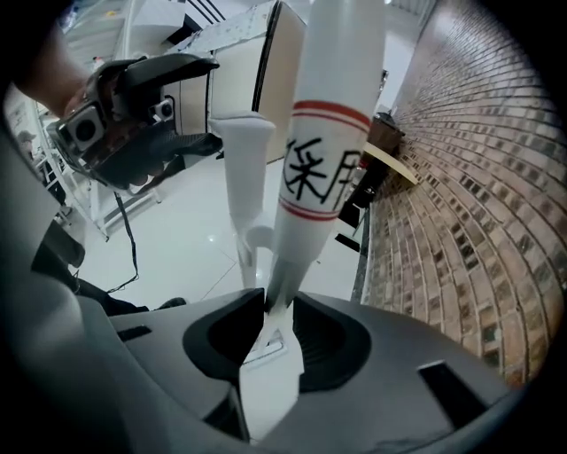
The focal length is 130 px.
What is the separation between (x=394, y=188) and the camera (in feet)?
3.449

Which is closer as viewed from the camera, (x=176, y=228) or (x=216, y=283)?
(x=216, y=283)

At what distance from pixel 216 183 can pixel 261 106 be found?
891 millimetres

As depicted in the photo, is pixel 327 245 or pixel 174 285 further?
pixel 327 245

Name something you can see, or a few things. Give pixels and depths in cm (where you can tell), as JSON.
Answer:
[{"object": "white handle", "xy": [323, 134]}, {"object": "floor", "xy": [177, 258], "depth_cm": 73.1}]

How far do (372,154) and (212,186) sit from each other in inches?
56.31

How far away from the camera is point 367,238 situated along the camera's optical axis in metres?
1.128

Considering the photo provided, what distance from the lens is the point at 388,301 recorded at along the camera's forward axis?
501mm

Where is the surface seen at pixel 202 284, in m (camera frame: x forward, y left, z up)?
(0.683, 0.450, -0.344)

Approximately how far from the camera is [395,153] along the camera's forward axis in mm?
1318

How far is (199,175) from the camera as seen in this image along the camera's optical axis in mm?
1324

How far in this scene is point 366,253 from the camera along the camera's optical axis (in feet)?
3.262

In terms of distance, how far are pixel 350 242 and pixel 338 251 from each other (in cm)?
19.0

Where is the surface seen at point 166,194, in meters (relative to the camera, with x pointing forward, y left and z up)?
(1.041, 1.074, 0.294)

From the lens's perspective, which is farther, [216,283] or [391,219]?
[391,219]

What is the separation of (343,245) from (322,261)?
11.96 inches

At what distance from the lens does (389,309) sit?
46.7 centimetres

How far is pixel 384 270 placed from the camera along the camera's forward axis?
67.0 cm
